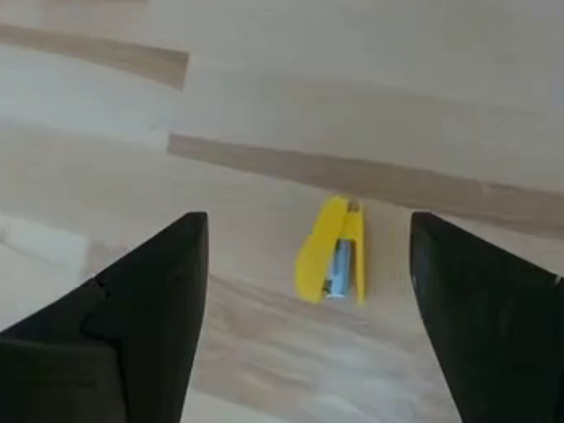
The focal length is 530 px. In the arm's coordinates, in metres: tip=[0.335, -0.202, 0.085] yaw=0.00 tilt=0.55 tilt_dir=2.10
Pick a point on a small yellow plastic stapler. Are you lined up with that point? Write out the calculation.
Small yellow plastic stapler: pixel (329, 250)
Going straight down, the gripper lands at: (363, 222)
Gap right in the picture ≈ -0.011 m
Gap up in the picture ≈ -0.010 m
Picture right, in the arm's axes = (cos(yaw), sin(yaw)) = (cos(0.00), sin(0.00)) = (1.000, 0.000)
Picture up, in the arm's axes = (-sin(yaw), cos(yaw)) = (0.000, 1.000)
Move = gap right × picture right + gap up × picture up = -0.011 × (1.000, 0.000) + (-0.010) × (0.000, 1.000) = (-0.011, -0.010) m
New position = tip + move = (0.335, -0.202) + (-0.011, -0.010) = (0.324, -0.212) m
Distance to move = √((-0.011)² + (-0.010)²) = 0.015 m
Lined up (within 0.02 m)? 0.015 < 0.02, so yes
